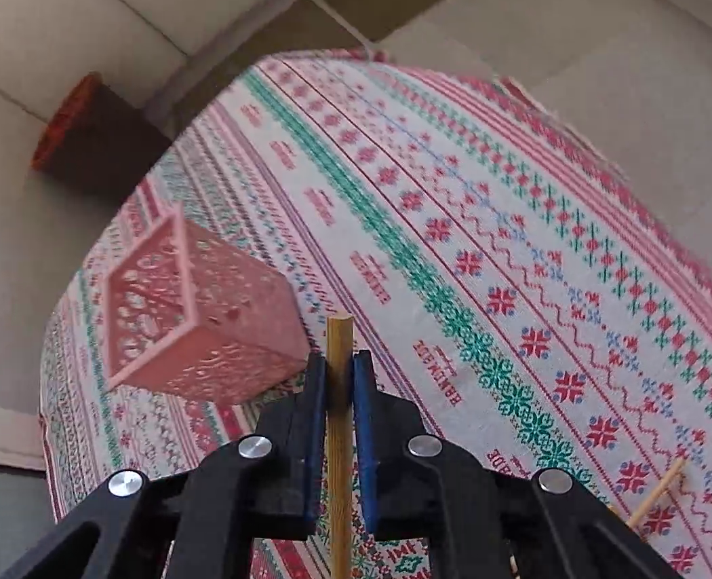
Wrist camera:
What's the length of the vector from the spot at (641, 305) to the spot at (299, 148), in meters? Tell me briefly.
The spot at (641, 305) and the spot at (299, 148) are 0.261 meters apart.

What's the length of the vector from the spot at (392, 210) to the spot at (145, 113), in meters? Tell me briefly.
The spot at (392, 210) and the spot at (145, 113) are 1.042 meters apart.

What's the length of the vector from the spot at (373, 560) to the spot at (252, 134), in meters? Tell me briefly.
The spot at (373, 560) and the spot at (252, 134) are 0.334 meters apart.

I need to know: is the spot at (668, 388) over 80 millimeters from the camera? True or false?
True.

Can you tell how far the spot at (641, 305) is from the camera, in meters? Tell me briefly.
The camera is separated from the spot at (641, 305) by 0.166 meters.

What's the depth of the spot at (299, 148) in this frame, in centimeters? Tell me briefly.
From the viewpoint of this photo, the spot at (299, 148) is 31.2 centimeters away.

